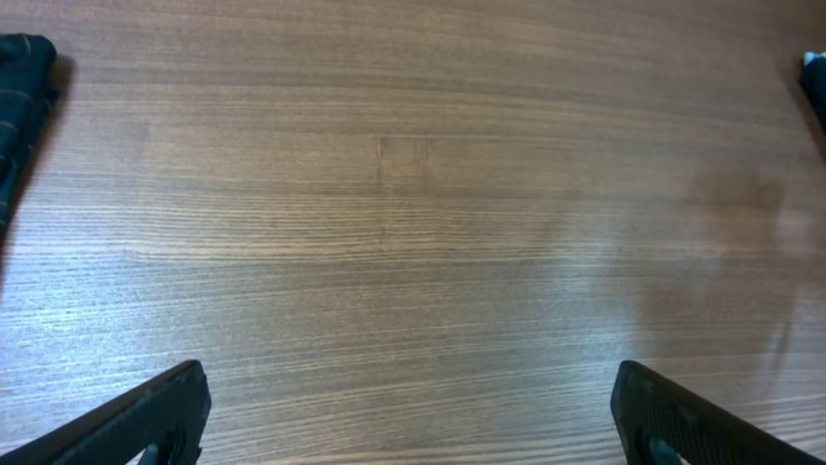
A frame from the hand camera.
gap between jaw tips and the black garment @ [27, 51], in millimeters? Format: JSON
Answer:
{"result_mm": 337}
